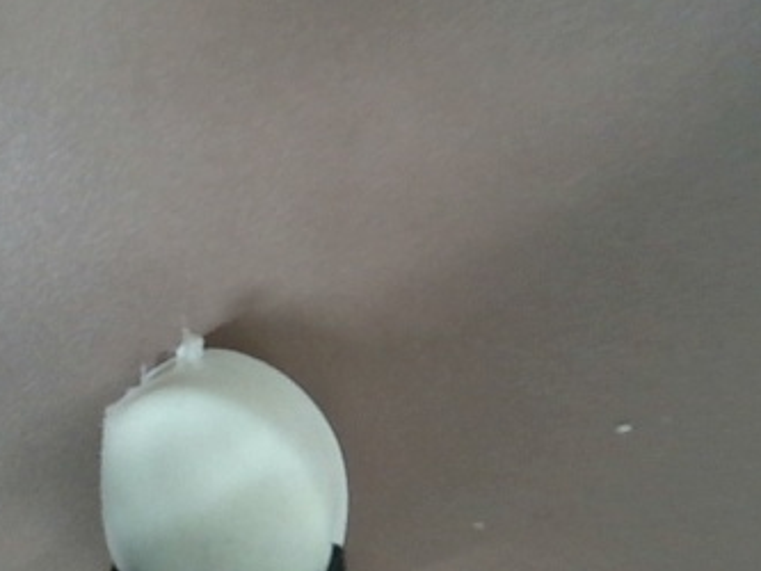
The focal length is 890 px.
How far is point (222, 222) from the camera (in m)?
0.16
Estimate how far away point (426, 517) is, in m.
0.17
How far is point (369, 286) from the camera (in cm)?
16.2
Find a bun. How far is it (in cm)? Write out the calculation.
Location: (220, 469)
Opposite edges: (108, 549), (339, 549)
Span in pixels = 339 - 108 = 231 px
Physical span ≈ 3.8 cm
Distance from the camera = focal length * physical span / span in pixels = 890 * 3.8 / 231 = 14.6 cm
